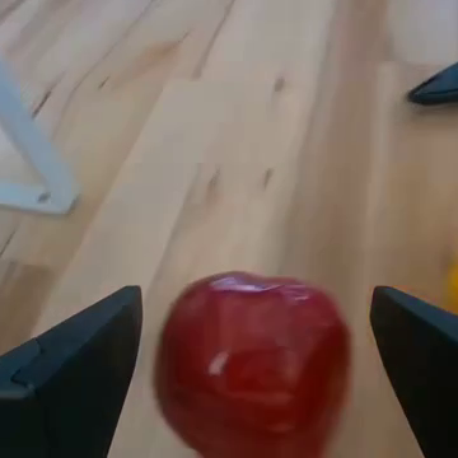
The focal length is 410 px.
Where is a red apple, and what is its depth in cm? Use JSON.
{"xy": [253, 363], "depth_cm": 10.5}
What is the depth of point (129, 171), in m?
0.23
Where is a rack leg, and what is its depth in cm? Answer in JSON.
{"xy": [8, 115], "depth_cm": 16.7}
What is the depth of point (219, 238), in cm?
19.6
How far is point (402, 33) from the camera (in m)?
0.28
